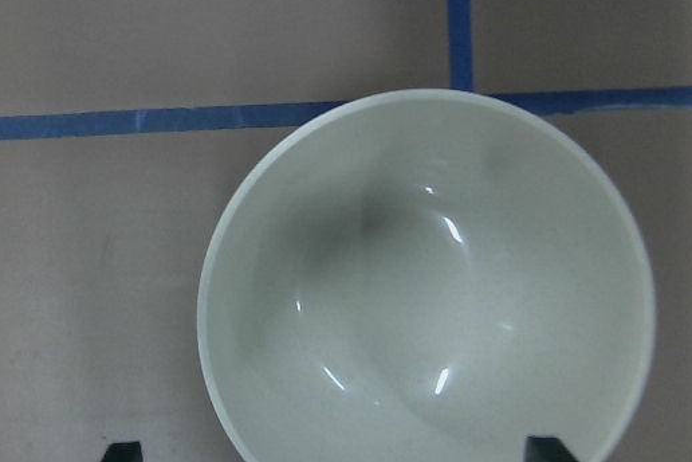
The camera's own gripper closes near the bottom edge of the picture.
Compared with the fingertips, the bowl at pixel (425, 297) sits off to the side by 49 millimetres right.
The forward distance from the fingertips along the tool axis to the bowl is 113 millimetres.
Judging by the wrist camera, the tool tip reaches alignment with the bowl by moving up.
